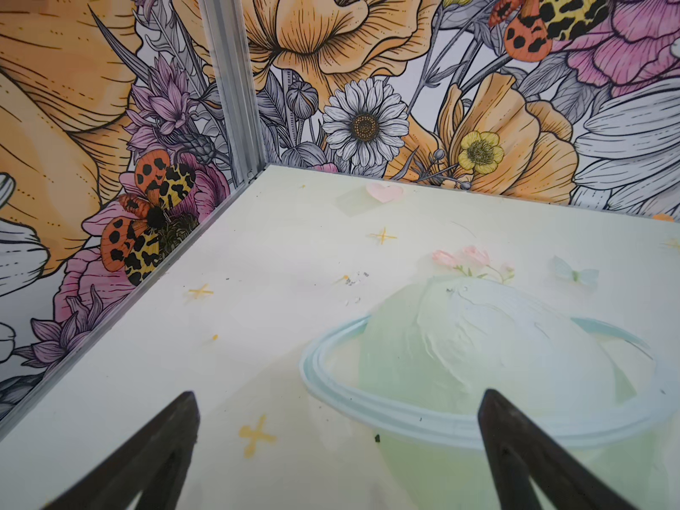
Find the depth of the surface at (524, 429).
Answer:
approximately 3.1 inches
30 inches — is the surface at (237, 220) closer than that to the camera?
Answer:
yes
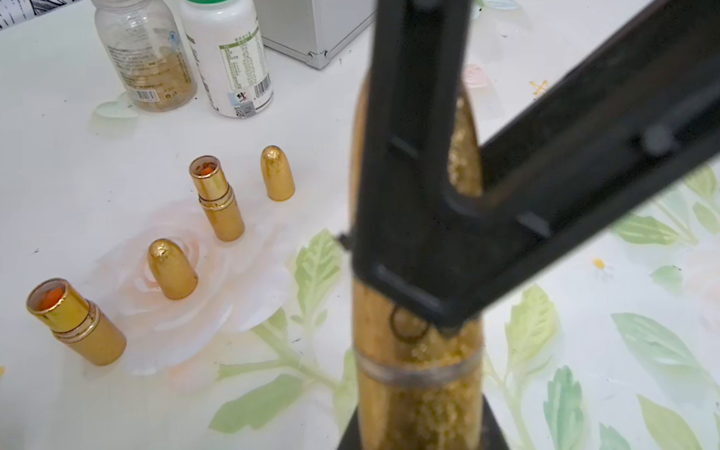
Find the depth of the surface at (288, 108).
Answer:
approximately 14.9 inches
20 inches — is the surface at (219, 75) closer than that to the camera?
Answer:
yes
